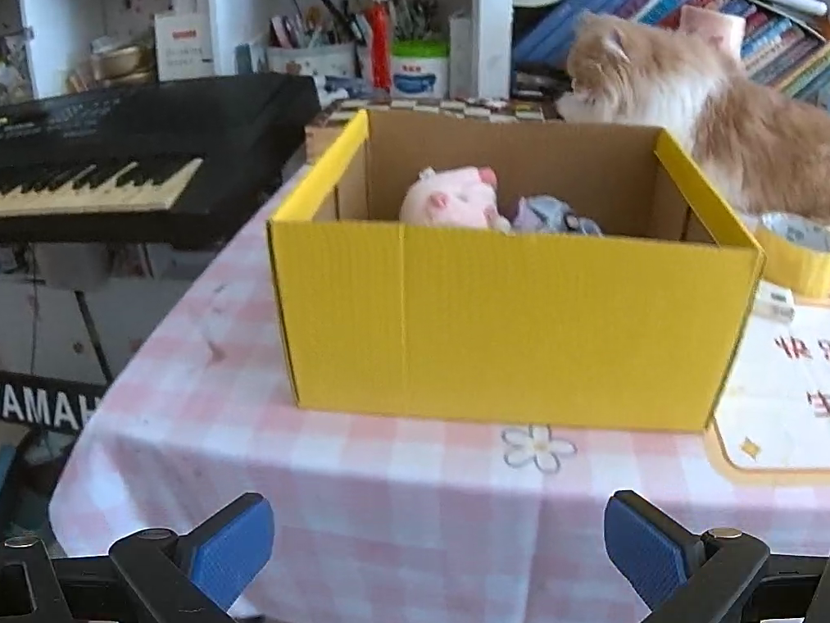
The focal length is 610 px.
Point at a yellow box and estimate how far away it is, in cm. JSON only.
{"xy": [623, 329], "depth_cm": 28.4}
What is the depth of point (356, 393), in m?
0.325
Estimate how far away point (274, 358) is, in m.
0.373
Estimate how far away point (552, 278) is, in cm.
27.1
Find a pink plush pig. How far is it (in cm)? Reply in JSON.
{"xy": [463, 195], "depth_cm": 38.0}
